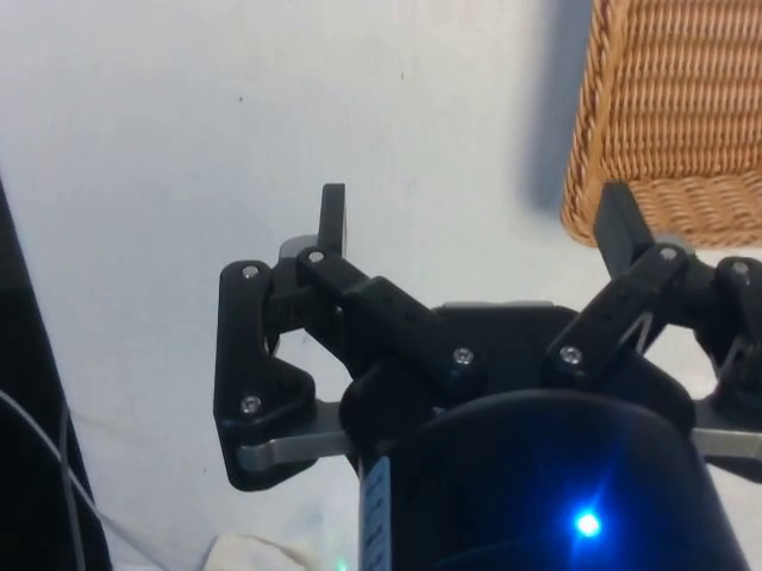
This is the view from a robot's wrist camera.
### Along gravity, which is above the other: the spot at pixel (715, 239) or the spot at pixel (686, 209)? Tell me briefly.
The spot at pixel (715, 239) is higher.

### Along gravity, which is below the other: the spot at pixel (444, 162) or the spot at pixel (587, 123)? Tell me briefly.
The spot at pixel (444, 162) is lower.

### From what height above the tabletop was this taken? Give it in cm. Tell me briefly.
The camera is at 49.2 cm.

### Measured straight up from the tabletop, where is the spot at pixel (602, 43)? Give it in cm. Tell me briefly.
Its height is 5.8 cm.

